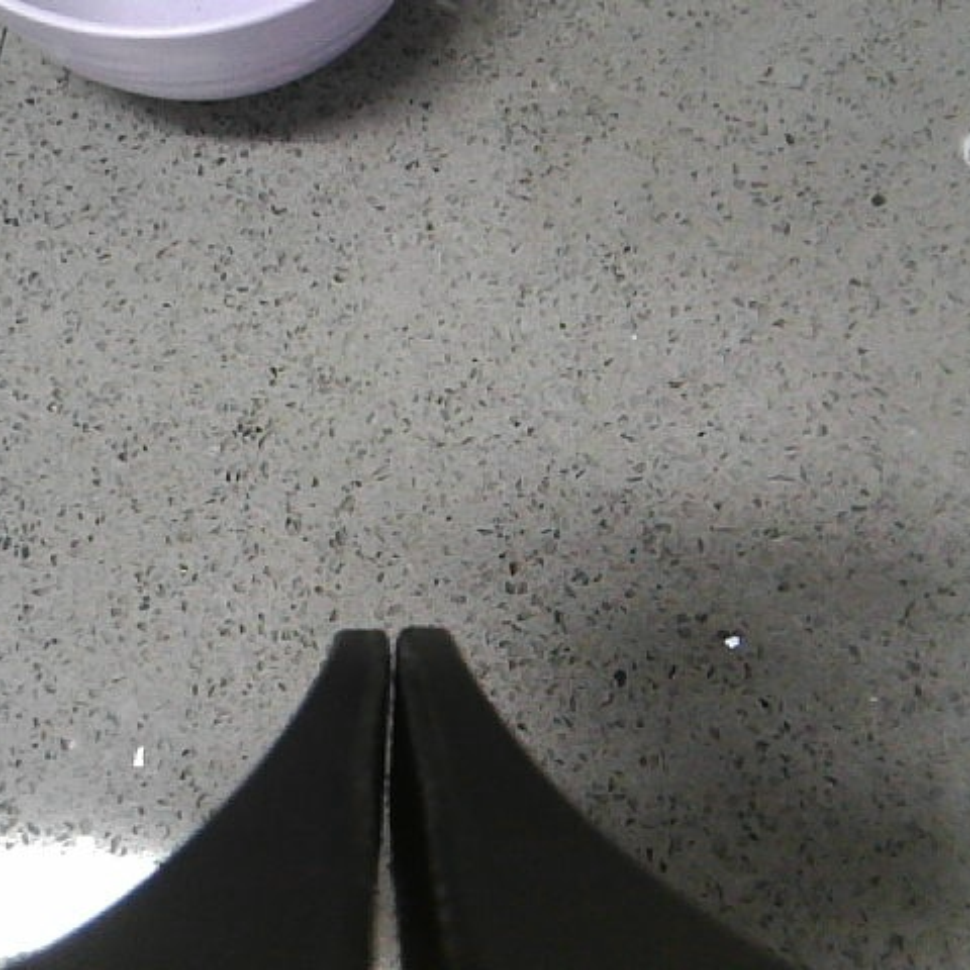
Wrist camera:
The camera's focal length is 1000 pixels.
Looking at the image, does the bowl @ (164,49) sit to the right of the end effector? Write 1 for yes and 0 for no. 0
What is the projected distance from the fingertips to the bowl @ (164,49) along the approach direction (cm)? About 13.2 centimetres.
